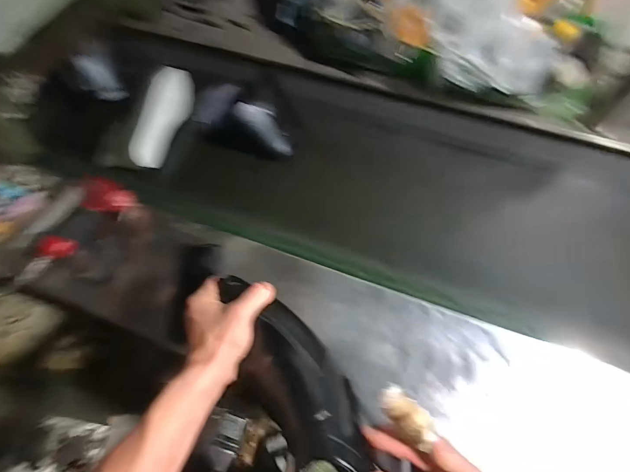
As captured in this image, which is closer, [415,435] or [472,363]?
[415,435]

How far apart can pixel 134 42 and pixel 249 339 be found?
817 mm

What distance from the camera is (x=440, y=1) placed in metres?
0.629

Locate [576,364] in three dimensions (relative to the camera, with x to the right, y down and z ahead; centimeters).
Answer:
(42.1, 20.6, 53.3)

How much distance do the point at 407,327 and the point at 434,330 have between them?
45 mm

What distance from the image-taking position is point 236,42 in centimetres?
89.0

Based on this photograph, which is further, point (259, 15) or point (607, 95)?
point (259, 15)

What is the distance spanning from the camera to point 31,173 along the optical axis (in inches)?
27.80

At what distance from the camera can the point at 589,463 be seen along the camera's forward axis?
49.8 centimetres

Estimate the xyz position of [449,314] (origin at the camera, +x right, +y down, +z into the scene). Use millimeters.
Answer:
(230, 134, 567)

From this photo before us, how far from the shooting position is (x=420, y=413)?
30.2cm

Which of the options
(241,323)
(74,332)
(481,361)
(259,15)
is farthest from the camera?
(74,332)

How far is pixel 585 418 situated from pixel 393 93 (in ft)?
2.335

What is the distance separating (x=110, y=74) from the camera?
791 mm

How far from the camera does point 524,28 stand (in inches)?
24.29

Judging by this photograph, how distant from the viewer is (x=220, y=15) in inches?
34.33

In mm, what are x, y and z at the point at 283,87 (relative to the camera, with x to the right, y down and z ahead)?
(-68, -321, 721)

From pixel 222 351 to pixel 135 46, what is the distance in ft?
2.689

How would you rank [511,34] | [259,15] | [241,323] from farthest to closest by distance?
1. [259,15]
2. [511,34]
3. [241,323]

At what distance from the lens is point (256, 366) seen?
35.7cm

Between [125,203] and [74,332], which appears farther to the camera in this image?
[74,332]

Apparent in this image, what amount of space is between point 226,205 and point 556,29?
77.9 cm
